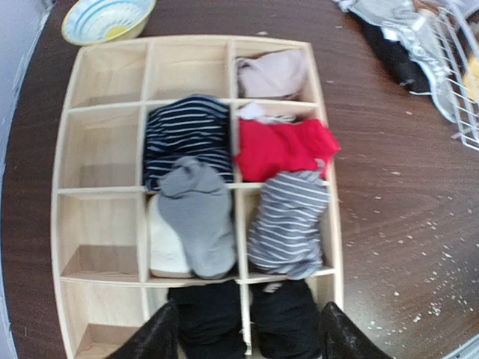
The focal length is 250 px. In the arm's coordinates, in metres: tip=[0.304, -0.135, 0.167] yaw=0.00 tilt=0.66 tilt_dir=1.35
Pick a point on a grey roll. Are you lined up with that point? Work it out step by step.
Grey roll: pixel (198, 224)
Going straight down, the gripper lands at: (228, 277)
Error right in the image ≈ -0.025 m
Error up in the image ≈ 0.043 m
Image right, in the arm's axes = (cos(yaw), sin(yaw)) = (cos(0.00), sin(0.00)) = (1.000, 0.000)
Image up, in the arm's axes = (-sin(yaw), cos(yaw)) = (0.000, 1.000)
Move = error right × image right + error up × image up = -0.025 × (1.000, 0.000) + 0.043 × (0.000, 1.000) = (-0.025, 0.043) m
Goal = tip + move = (0.304, -0.135) + (-0.025, 0.043) = (0.279, -0.092) m
Length of the move = √((-0.025)² + 0.043²) = 0.050 m
Lined up (within 0.02 m)? 0.050 ≥ 0.02, so no
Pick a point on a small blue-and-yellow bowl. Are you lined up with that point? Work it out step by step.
Small blue-and-yellow bowl: pixel (108, 19)
Going straight down, the gripper lands at: (228, 277)
Error right in the image ≈ -0.166 m
Error up in the image ≈ 0.299 m
Image right, in the arm's axes = (cos(yaw), sin(yaw)) = (cos(0.00), sin(0.00)) = (1.000, 0.000)
Image up, in the arm's axes = (-sin(yaw), cos(yaw)) = (0.000, 1.000)
Move = error right × image right + error up × image up = -0.166 × (1.000, 0.000) + 0.299 × (0.000, 1.000) = (-0.166, 0.299) m
Goal = tip + move = (0.304, -0.135) + (-0.166, 0.299) = (0.138, 0.164) m
Length of the move = √((-0.166)² + 0.299²) = 0.342 m
Lined up (within 0.02 m)? 0.342 ≥ 0.02, so no
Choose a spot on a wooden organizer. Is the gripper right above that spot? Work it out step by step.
Wooden organizer: pixel (67, 127)
Going straight down, the gripper lands at: (228, 277)
Error right in the image ≈ -0.165 m
Error up in the image ≈ 0.132 m
Image right, in the arm's axes = (cos(yaw), sin(yaw)) = (cos(0.00), sin(0.00)) = (1.000, 0.000)
Image up, in the arm's axes = (-sin(yaw), cos(yaw)) = (0.000, 1.000)
Move = error right × image right + error up × image up = -0.165 × (1.000, 0.000) + 0.132 × (0.000, 1.000) = (-0.165, 0.132) m
Goal = tip + move = (0.304, -0.135) + (-0.165, 0.132) = (0.139, -0.003) m
Length of the move = √((-0.165)² + 0.132²) = 0.211 m
Lined up (within 0.02 m)? 0.211 ≥ 0.02, so no
